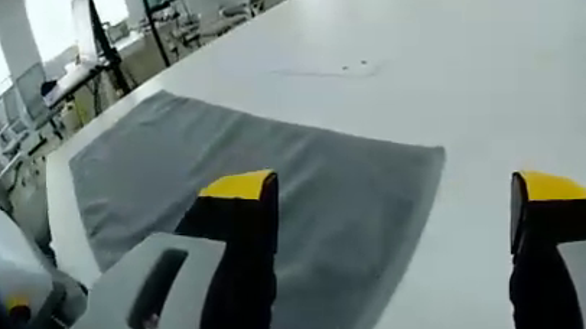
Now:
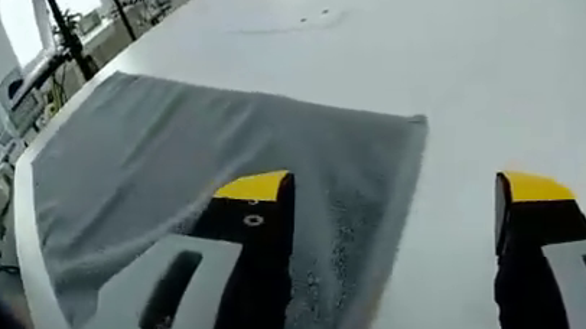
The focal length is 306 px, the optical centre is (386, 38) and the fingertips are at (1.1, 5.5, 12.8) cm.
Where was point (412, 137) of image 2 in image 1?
[432, 165]
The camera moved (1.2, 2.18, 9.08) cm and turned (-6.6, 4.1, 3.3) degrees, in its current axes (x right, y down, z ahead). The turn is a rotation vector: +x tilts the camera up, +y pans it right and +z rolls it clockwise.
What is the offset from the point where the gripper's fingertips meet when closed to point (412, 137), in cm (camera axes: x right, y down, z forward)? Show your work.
In image 1: (432, 165)
Lens distortion: too large to triangulate
Estimated depth ≈ 19.8 cm
Right of the camera ≈ 1.8 cm
Down from the camera ≈ 6.7 cm
Offset = (right, down, depth) − fingertips = (1.8, 6.7, 19.8) − (1.1, 5.5, 12.8) = (0.7, 1.2, 7.0) cm
Is that point where the fingertips would close? no
